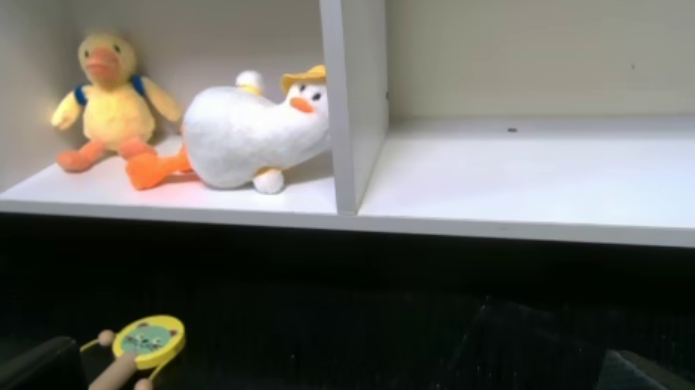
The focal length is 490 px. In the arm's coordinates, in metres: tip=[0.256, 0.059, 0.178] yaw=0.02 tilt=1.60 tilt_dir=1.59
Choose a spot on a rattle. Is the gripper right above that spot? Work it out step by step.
Rattle: pixel (133, 353)
Going straight down, the gripper lands: below the picture
Gap right in the picture ≈ -0.146 m
Gap up in the picture ≈ 0.169 m
Picture right, in the arm's axes = (cos(yaw), sin(yaw)) = (cos(0.02), sin(0.02)) = (1.000, 0.020)
Picture up, in the arm's axes = (-sin(yaw), cos(yaw)) = (-0.020, 1.000)
Move = gap right * picture right + gap up * picture up = -0.146 * (1.000, 0.020) + 0.169 * (-0.020, 1.000) = (-0.149, 0.166) m
New position = tip + move = (0.256, 0.059) + (-0.149, 0.166) = (0.107, 0.225) m
Length of the move = sqrt((-0.149)^2 + 0.166^2) = 0.223 m
Lined up (within 0.02 m)? 0.223 >= 0.02, so no
